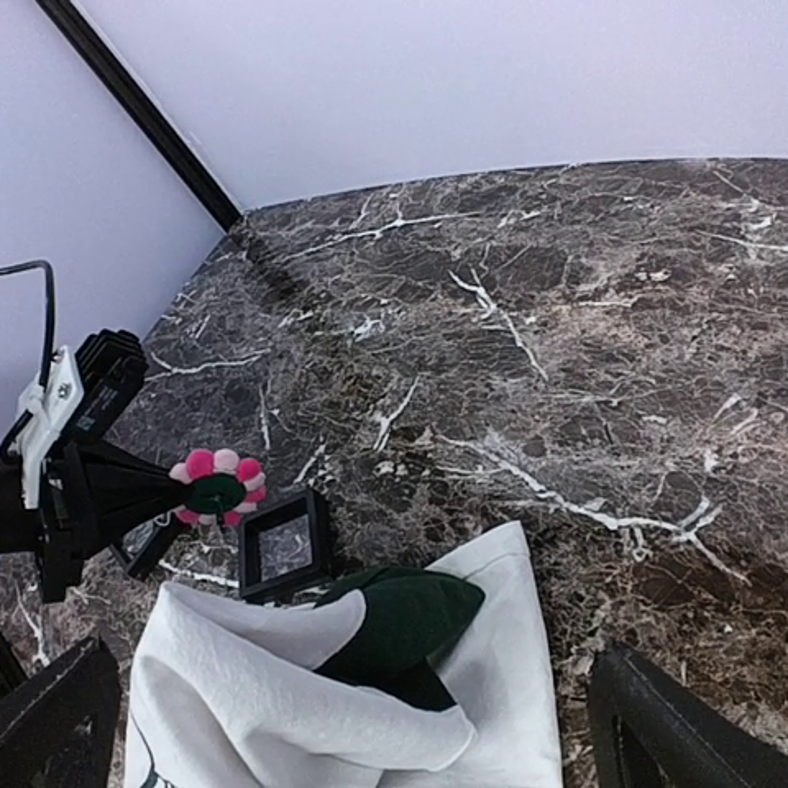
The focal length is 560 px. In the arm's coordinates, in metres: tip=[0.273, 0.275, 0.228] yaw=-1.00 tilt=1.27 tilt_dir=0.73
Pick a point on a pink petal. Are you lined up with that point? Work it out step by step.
Pink petal: at (199, 463)
Spot straight below the gripper: (549, 764)
Offset right in the picture ≈ -0.159 m
Offset up in the picture ≈ 0.175 m
Picture right, in the arm's axes = (cos(yaw), sin(yaw)) = (cos(-1.00), sin(-1.00)) = (0.540, -0.841)
Picture up, in the arm's axes = (-sin(yaw), cos(yaw)) = (0.841, 0.540)
Move = offset right × picture right + offset up × picture up = -0.159 × (0.540, -0.841) + 0.175 × (0.841, 0.540) = (0.061, 0.228) m
Target = tip + move = (0.273, 0.275) + (0.061, 0.228) = (0.334, 0.503) m
Distance to move = √(0.061² + 0.228²) = 0.236 m
Lined up (within 0.02 m)? 0.236 ≥ 0.02, so no
